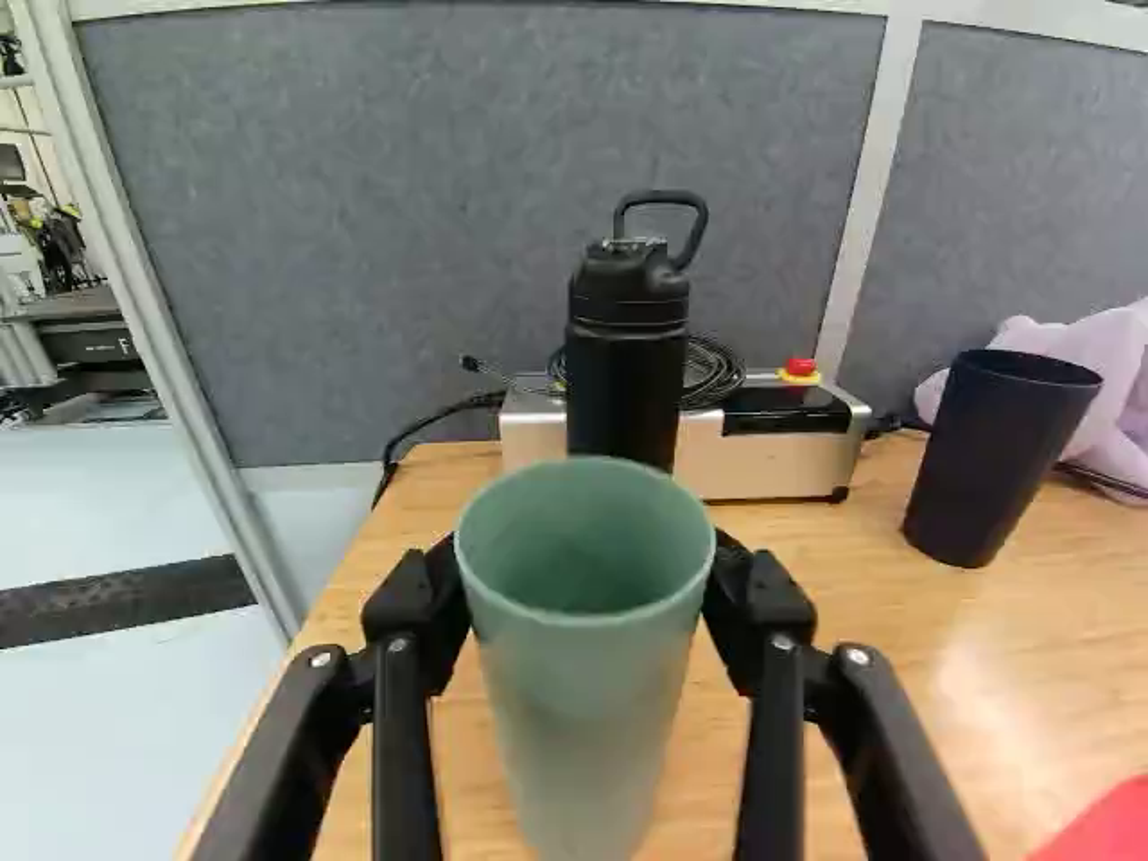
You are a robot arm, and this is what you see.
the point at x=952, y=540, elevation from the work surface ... 2.4 centimeters.
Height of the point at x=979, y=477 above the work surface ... 8.6 centimeters.
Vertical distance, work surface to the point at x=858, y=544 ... 0.0 centimeters.
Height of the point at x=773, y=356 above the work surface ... 8.8 centimeters.
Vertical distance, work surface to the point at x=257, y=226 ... 25.6 centimeters.
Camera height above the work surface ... 26.0 centimeters.
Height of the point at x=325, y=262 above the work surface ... 21.7 centimeters.
